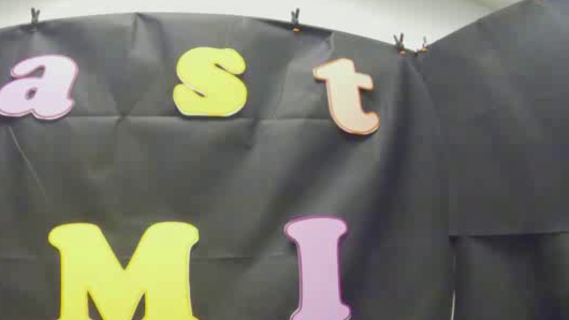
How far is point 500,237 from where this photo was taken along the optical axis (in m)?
0.76

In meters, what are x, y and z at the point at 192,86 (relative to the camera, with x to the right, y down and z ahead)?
(-0.228, -0.231, 0.876)

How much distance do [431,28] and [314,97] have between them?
777 millimetres

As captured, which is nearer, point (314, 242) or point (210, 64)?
point (314, 242)

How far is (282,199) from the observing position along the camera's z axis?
83.7cm

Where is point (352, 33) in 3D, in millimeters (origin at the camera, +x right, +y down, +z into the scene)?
(253, -519, 1122)

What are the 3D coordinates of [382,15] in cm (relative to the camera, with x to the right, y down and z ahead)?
(40.7, -67.5, 120.8)

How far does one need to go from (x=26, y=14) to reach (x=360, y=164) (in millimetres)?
1194

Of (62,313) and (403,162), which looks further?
(403,162)

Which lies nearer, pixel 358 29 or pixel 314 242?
pixel 314 242

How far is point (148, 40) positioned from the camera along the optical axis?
2.917ft

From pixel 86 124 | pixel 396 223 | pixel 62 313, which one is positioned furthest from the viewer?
pixel 396 223

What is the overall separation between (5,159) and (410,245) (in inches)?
42.89

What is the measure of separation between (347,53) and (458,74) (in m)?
0.36

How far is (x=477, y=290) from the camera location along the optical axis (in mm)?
783

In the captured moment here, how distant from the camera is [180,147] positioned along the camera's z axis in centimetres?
81.6

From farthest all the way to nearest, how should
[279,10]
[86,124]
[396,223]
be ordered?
[279,10] > [396,223] > [86,124]

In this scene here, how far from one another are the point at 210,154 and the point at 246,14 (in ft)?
1.88

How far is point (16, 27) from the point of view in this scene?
0.79m

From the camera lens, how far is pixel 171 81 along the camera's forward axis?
0.87m

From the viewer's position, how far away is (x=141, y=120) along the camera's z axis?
806mm

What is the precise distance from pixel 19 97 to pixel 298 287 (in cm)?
92.5

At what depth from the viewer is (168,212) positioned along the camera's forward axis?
753mm
